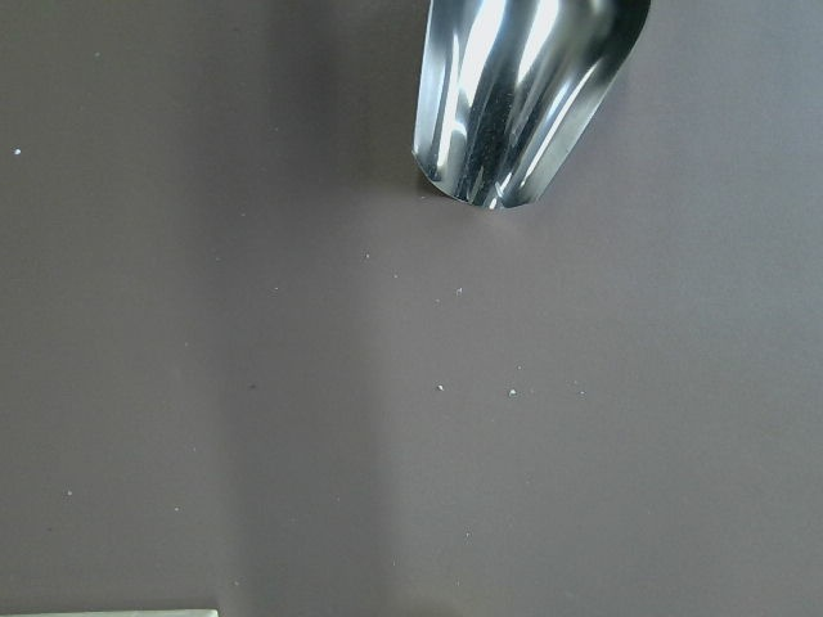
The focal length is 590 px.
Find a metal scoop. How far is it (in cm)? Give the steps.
Pixel: (518, 71)
Edge pixels: (421, 88), (597, 107)
Size in the image = sqrt((597 - 421)^2 + (107 - 88)^2) = 177 px
Actual size: about 8.3 cm
Distance from the camera = focal length * actual size / size in the image = 590 * 8.3 / 177 = 27.7 cm
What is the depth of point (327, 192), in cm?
31.9
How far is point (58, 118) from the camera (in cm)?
32.3
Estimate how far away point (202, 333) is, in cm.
33.3
